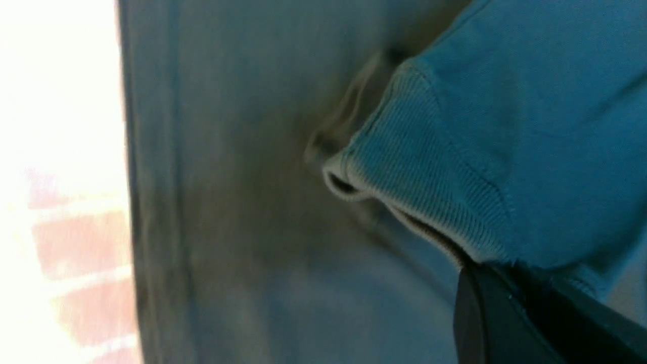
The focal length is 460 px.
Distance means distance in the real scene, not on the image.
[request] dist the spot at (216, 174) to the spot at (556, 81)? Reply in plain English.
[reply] That's roughly 20.0 centimeters.
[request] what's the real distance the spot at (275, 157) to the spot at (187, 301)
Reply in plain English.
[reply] 9.2 centimeters
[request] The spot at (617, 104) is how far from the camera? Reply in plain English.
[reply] Close to 27.4 centimeters.
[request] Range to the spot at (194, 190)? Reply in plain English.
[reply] Its depth is about 24.5 centimeters.
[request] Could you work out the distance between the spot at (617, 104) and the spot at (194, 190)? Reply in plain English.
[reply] Straight line: 25.2 centimeters.
